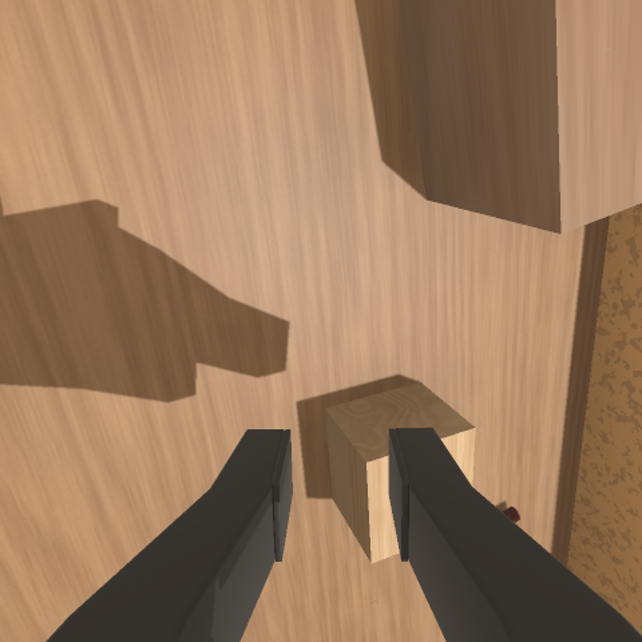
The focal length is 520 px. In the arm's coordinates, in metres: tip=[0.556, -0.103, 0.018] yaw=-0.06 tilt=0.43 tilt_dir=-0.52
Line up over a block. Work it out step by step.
Block: at (368, 456)
Spot straight below the gripper: (281, 375)
Gap right in the picture ≈ 0.015 m
Gap up in the picture ≈ -0.014 m
Picture right, in the arm's axes = (cos(yaw), sin(yaw)) = (cos(-0.06), sin(-0.06)) = (0.998, -0.060)
Picture up, in the arm's axes = (-sin(yaw), cos(yaw)) = (0.060, 0.998)
Move = gap right * picture right + gap up * picture up = 0.015 * (0.998, -0.060) + (-0.014) * (0.060, 0.998) = (0.014, -0.015) m
Goal = tip + move = (0.556, -0.103) + (0.014, -0.015) = (0.570, -0.118) m
Length of the move = sqrt(0.014^2 + (-0.015)^2) = 0.021 m
Lined up before the move (within 0.02 m)? 0.021 >= 0.02, so no
